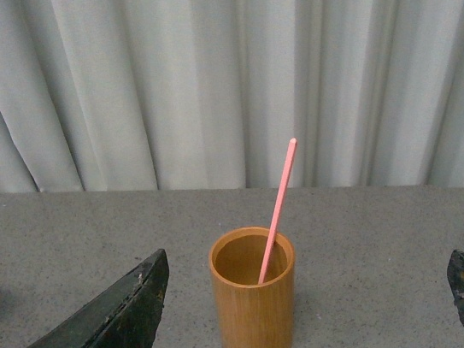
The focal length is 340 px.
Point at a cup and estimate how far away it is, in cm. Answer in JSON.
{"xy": [255, 312], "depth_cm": 29.9}
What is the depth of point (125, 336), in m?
0.076
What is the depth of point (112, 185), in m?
0.643
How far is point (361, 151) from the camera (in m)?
0.649
